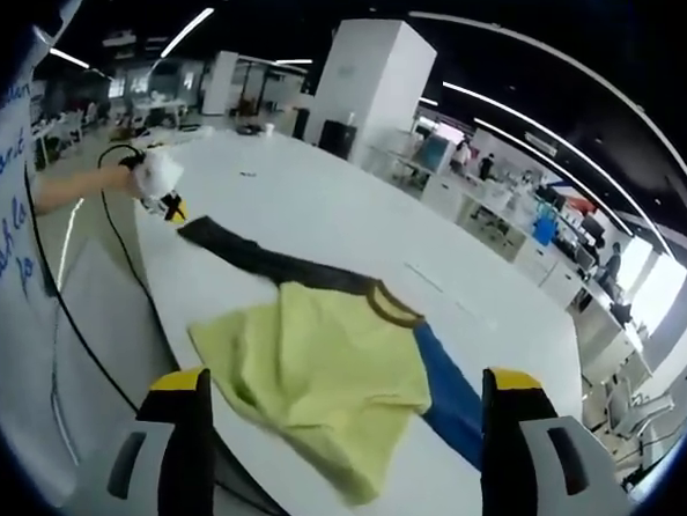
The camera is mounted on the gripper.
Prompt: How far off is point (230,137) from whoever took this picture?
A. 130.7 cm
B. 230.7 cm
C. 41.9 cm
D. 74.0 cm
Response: A.

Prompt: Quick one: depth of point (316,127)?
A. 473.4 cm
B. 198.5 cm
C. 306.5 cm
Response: C.

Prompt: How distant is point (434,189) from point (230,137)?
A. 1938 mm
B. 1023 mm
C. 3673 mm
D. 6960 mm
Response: A.

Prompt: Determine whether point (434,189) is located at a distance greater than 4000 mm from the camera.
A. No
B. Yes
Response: A.

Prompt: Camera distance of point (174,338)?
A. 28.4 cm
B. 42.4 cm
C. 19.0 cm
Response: A.

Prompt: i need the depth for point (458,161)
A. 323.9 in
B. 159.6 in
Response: B.

